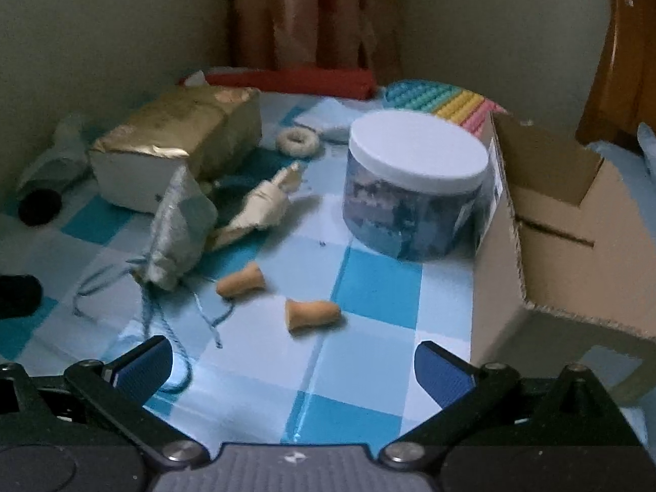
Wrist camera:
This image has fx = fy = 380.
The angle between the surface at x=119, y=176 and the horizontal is 88 deg.
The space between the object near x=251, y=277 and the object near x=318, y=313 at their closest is 2.1 cm.
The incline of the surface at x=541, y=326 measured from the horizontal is 90 deg.
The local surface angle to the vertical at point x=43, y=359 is 90 deg.
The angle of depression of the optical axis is 43 deg.
